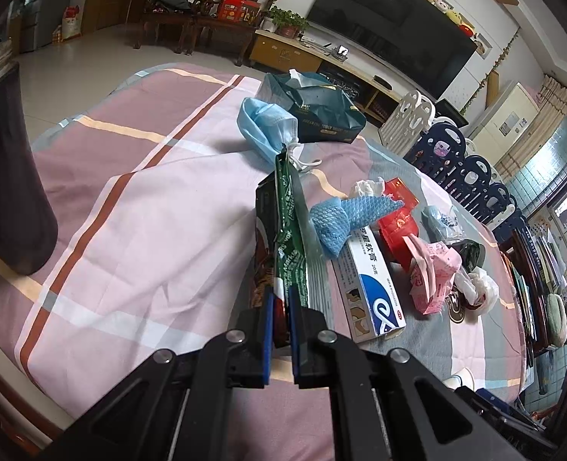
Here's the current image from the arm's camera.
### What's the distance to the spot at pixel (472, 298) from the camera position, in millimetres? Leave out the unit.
246

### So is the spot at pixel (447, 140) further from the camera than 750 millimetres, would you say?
Yes

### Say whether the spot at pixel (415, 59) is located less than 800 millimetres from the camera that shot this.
No

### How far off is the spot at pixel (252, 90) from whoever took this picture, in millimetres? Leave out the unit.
365

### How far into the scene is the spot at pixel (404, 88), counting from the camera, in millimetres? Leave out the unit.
1984

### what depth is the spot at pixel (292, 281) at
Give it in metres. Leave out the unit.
0.120

